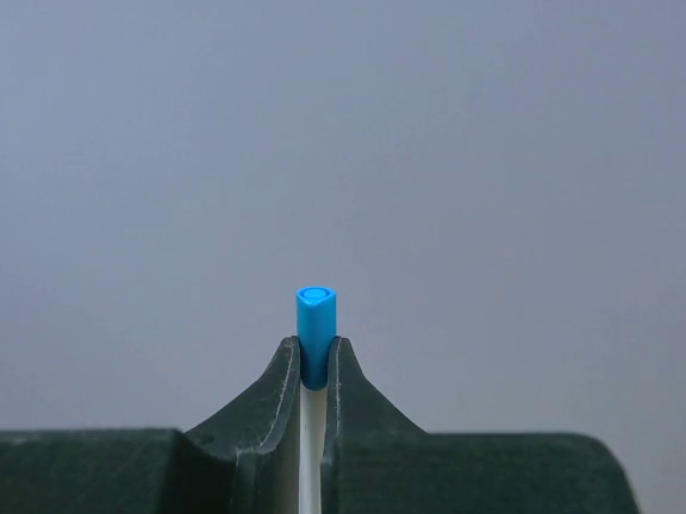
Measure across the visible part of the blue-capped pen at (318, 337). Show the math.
True size ≈ 1.0 cm
Opposite edges: (298, 337), (334, 337)
Size in the image = 334 - 298 = 36 px
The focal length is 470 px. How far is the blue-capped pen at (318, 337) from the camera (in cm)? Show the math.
Depth = focal length * true size / size in the image = 470 * 1.0 / 36 = 13.1 cm
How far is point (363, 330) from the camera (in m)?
0.431
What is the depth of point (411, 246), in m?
0.398
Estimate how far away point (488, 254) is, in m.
0.384
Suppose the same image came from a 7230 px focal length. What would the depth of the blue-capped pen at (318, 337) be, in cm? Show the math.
Depth = focal length * true size / size in the image = 7230 * 1.0 / 36 = 200.8 cm
